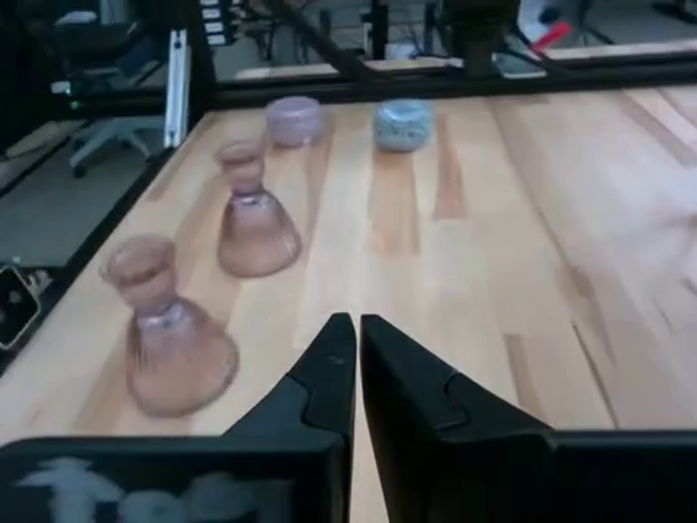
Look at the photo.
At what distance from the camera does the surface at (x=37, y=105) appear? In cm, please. Roughly 64.8 centimetres.
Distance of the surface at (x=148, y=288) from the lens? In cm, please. Roughly 23.1 centimetres.
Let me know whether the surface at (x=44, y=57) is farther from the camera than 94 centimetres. No.
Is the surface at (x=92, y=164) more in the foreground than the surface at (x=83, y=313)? No.
